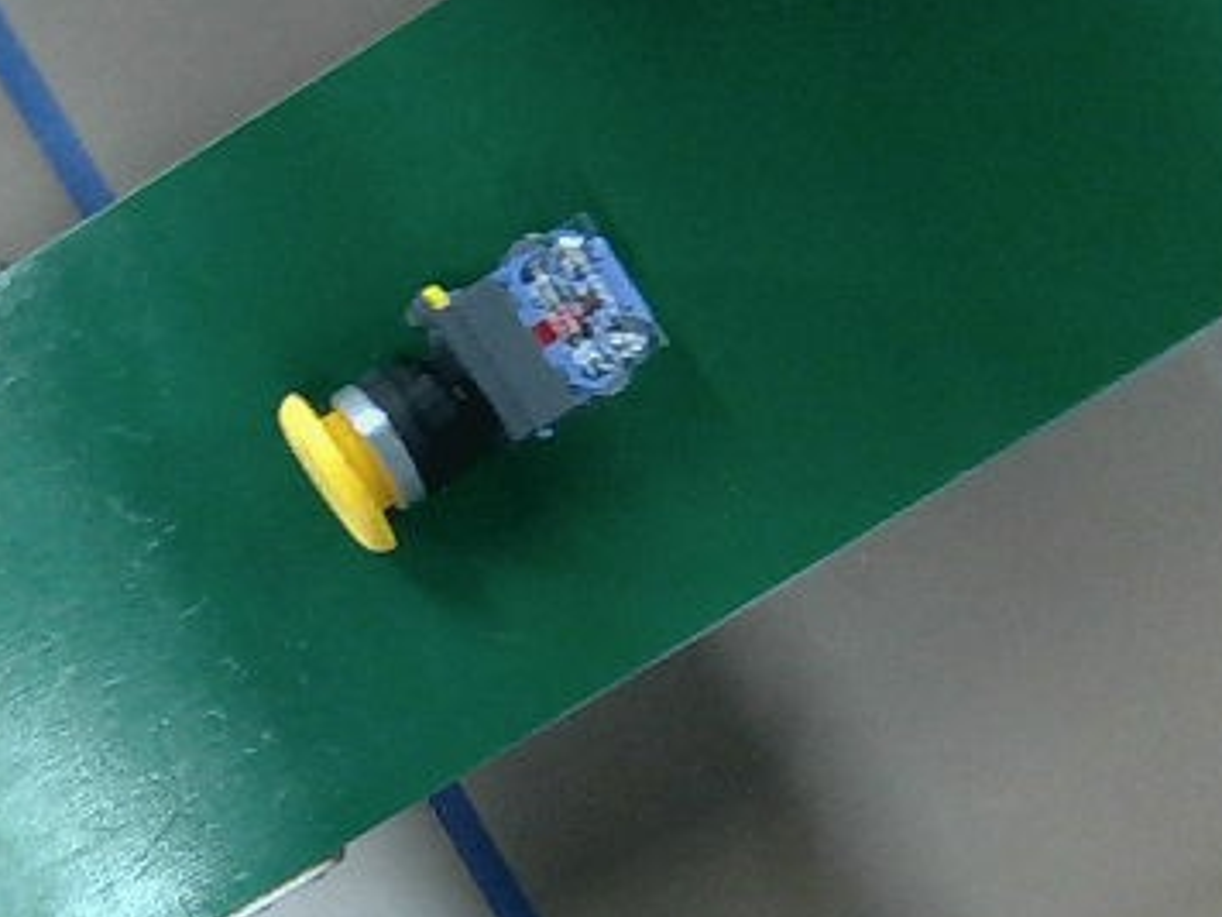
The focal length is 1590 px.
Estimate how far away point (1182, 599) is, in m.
0.438
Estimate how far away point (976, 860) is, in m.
0.446
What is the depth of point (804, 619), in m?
0.435
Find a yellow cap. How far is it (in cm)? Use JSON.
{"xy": [351, 479], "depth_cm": 33.1}
